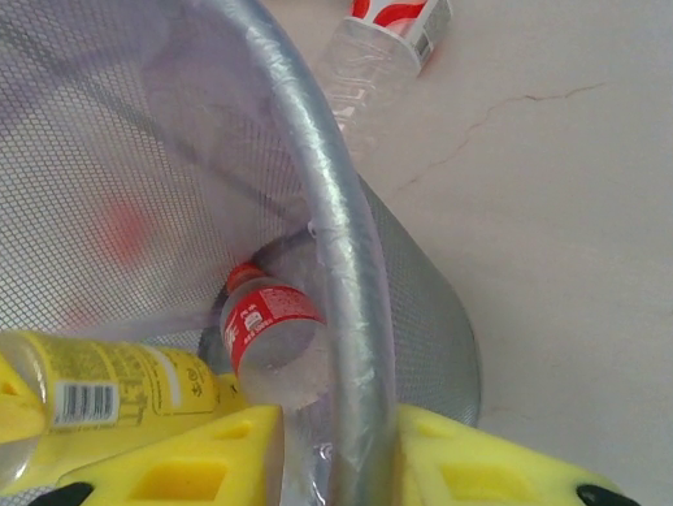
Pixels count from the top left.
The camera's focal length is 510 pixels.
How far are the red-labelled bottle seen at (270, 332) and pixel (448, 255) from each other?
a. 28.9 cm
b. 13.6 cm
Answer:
b. 13.6 cm
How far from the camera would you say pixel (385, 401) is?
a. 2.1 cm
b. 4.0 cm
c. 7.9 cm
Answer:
c. 7.9 cm
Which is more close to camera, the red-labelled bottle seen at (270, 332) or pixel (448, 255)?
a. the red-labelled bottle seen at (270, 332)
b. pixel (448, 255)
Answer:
a. the red-labelled bottle seen at (270, 332)
